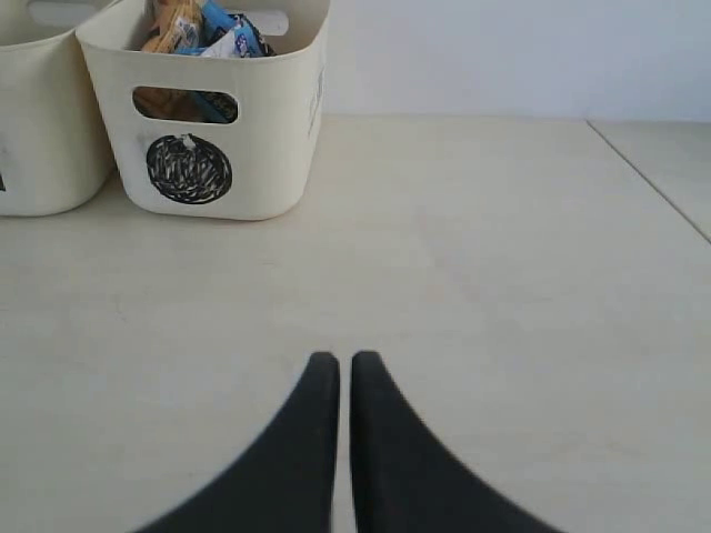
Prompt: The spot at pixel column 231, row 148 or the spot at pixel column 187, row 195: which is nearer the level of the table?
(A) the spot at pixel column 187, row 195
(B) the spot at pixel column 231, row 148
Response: (A)

